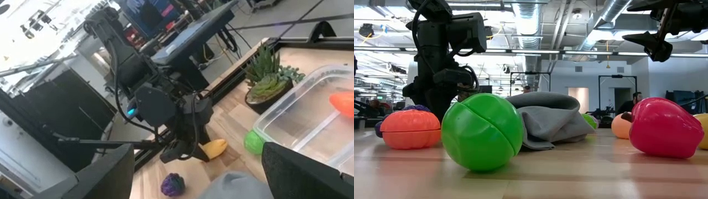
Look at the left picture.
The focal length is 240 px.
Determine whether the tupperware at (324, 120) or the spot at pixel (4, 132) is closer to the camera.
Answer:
tupperware at (324, 120)
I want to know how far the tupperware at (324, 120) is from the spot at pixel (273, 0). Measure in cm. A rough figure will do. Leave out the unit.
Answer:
463
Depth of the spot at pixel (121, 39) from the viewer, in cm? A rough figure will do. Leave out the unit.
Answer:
53
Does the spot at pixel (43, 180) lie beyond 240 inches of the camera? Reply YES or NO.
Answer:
NO
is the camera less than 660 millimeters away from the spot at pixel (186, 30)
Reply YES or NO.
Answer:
NO
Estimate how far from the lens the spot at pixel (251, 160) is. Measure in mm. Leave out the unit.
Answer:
458
